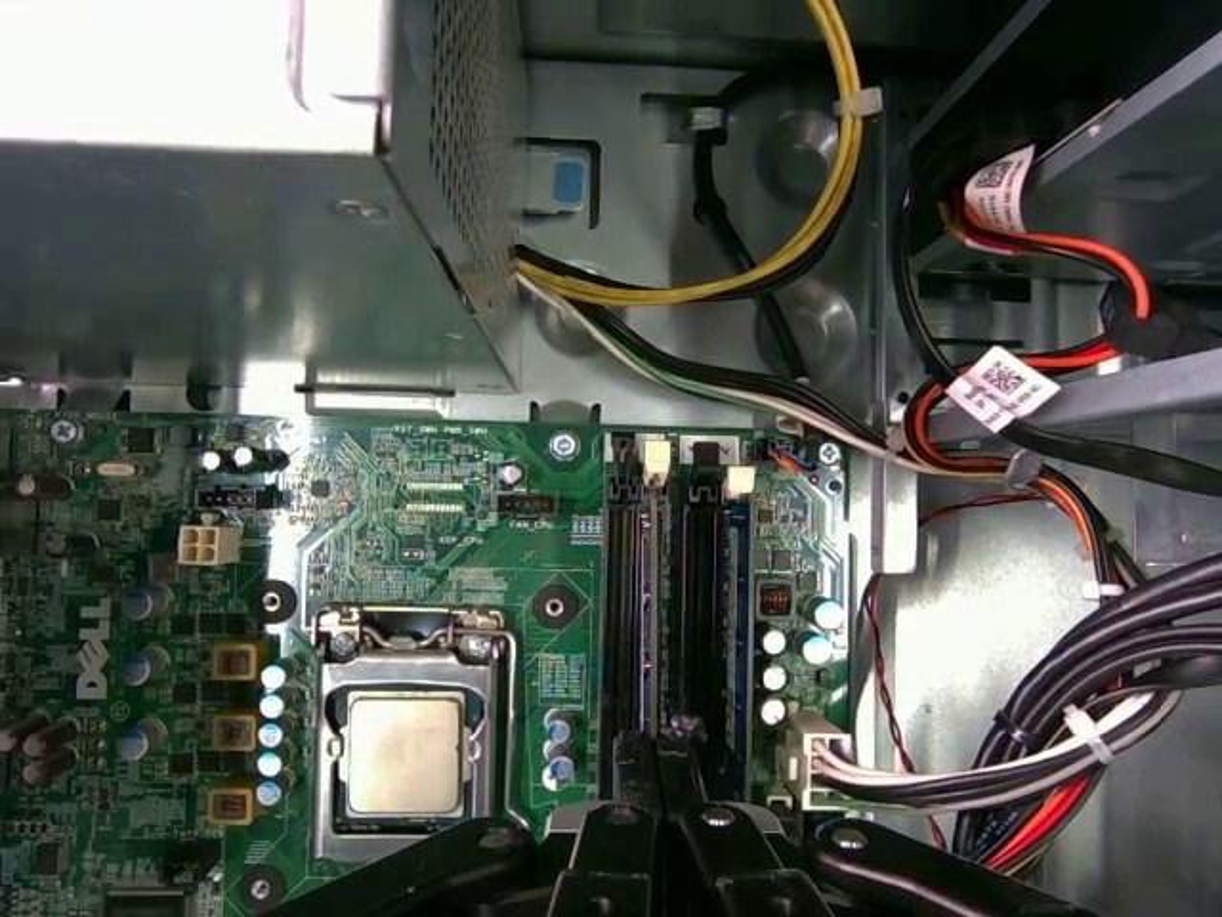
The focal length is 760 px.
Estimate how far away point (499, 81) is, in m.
0.148
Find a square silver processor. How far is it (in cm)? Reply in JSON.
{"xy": [405, 763], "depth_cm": 19.5}
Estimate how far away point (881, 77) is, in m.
0.219
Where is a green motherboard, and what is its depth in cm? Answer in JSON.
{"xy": [249, 602], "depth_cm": 20.0}
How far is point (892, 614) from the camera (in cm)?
22.2
